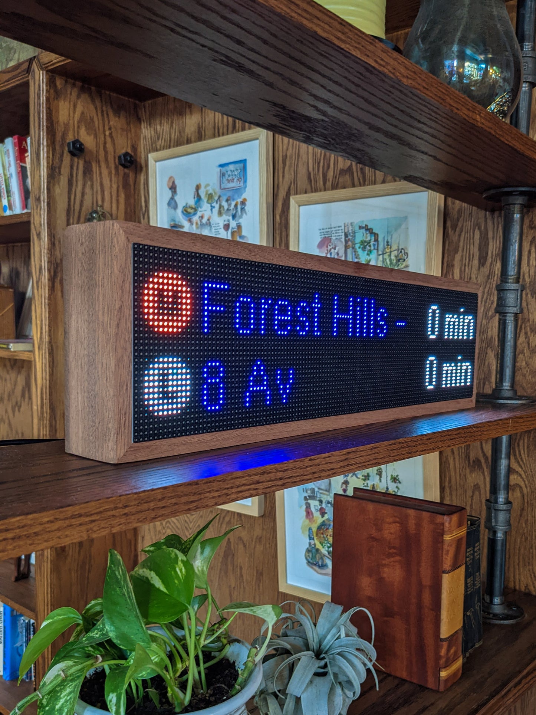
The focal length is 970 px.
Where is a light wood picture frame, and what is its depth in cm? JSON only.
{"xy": [424, 267], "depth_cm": 133.0}
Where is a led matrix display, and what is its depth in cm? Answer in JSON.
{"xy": [286, 343], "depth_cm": 88.6}
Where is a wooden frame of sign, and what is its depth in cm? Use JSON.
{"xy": [115, 341], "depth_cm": 77.4}
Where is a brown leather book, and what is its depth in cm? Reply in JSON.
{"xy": [403, 580], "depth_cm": 106.9}
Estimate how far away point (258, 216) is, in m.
1.497
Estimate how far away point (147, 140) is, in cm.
168.4
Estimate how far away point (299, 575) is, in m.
1.476
